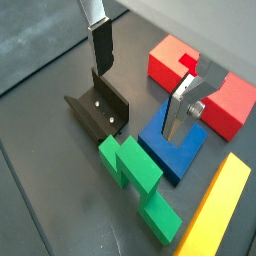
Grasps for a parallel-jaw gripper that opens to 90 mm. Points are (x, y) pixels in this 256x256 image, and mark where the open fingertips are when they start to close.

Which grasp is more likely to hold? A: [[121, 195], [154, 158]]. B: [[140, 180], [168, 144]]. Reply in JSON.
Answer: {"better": "A", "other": "finger_hits_object"}

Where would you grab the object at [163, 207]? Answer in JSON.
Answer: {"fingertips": [[121, 195], [152, 156]]}

